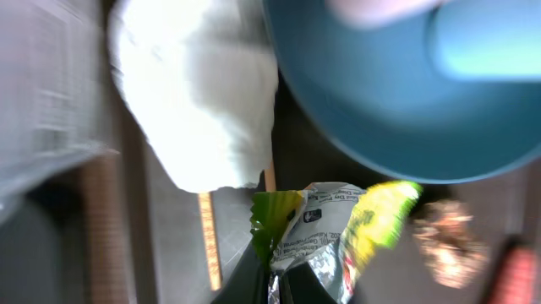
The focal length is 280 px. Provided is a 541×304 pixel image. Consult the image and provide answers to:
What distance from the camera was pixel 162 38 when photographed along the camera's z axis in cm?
14.4

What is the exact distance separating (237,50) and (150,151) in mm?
85

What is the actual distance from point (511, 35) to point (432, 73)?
56 mm

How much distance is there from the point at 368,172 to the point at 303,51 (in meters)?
0.093

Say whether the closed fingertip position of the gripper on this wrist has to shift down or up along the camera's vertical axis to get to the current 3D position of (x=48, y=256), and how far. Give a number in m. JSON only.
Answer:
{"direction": "down", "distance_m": 0.021}

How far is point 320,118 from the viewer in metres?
0.136

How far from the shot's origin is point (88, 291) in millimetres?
182

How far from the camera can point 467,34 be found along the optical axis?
0.149 metres

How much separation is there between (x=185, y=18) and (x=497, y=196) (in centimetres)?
25.0

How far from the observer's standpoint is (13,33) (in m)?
0.090

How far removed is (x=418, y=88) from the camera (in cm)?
18.4

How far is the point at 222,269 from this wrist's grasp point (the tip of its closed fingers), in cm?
11.2

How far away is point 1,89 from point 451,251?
243 millimetres

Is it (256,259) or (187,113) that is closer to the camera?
(256,259)

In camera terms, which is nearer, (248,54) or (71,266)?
(248,54)

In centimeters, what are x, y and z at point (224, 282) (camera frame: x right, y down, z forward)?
(-3.4, 9.1, 19.2)

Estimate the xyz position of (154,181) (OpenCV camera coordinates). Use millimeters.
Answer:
(-76, 19, 175)

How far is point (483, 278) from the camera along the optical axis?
218mm

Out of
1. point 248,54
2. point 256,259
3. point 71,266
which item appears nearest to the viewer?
point 256,259

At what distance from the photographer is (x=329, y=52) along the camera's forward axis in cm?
17.3

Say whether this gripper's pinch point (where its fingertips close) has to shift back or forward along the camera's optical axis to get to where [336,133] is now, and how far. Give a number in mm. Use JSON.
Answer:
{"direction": "forward", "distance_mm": 43}

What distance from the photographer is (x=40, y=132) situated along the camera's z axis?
10.4cm

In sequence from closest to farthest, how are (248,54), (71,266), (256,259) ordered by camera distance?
(256,259)
(248,54)
(71,266)

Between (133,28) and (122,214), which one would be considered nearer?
(133,28)

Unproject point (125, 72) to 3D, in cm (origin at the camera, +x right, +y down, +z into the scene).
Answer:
(-7.7, -4.2, 14.3)

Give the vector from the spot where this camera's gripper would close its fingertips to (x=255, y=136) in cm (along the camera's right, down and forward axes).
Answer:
(-0.9, -4.3, 6.1)

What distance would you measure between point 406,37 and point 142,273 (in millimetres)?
233
